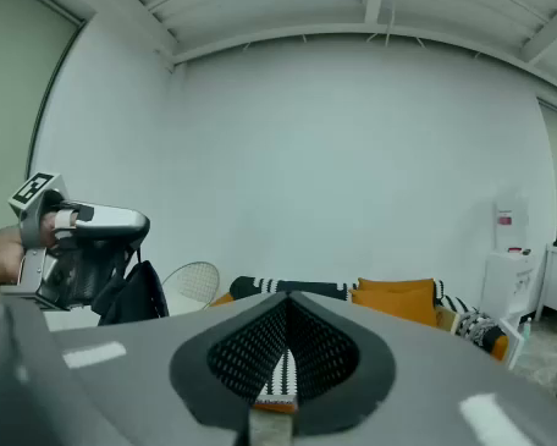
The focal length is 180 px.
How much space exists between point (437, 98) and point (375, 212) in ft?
4.207

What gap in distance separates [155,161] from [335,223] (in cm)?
194.4

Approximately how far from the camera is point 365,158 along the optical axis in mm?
1348

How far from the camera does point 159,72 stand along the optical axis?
1526 mm

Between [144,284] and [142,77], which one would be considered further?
[142,77]

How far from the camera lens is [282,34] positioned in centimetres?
129.0

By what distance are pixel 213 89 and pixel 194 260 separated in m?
1.783

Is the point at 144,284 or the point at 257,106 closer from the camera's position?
the point at 144,284

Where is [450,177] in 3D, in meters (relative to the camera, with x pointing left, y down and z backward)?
(-1.451, -0.356, -1.155)

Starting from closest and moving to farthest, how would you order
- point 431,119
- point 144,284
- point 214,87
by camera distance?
point 144,284 < point 431,119 < point 214,87

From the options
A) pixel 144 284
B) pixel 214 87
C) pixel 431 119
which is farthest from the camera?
pixel 214 87

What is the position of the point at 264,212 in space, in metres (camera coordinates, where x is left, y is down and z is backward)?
(0.121, -0.093, -1.568)

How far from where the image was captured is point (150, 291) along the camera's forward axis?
8.39 inches

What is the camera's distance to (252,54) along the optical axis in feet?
4.965

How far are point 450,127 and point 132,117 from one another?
9.850 ft

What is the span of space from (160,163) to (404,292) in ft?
8.497

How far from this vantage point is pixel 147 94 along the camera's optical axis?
147.4 centimetres

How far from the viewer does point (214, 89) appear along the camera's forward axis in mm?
1631

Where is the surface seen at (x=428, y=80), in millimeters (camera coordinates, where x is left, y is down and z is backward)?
(-1411, -1344, -1115)

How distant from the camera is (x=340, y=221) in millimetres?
1429

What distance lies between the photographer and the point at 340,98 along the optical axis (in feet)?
4.458

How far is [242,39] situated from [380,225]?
2239 millimetres

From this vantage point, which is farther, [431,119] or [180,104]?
[180,104]
